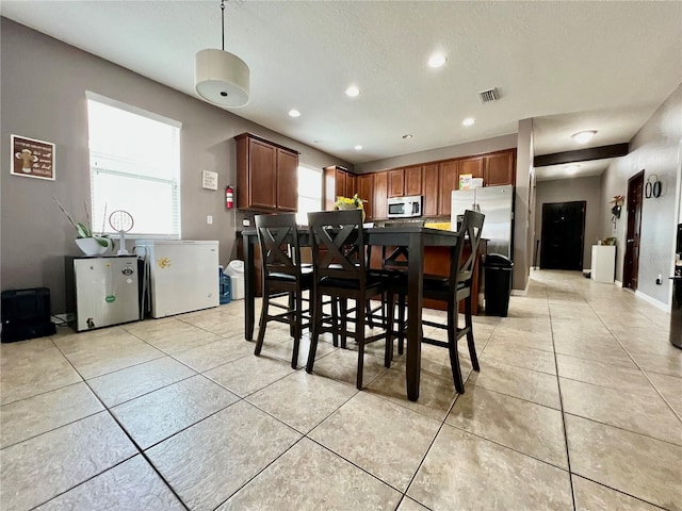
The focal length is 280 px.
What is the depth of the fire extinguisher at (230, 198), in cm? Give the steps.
Edges: (229, 185), (229, 209)
Real span ≈ 35.7 cm
Span in the image = 209 - 185 = 24 px
Distance = focal length · real span / span in the image = 280 · 35.7 / 24 = 416.5 cm
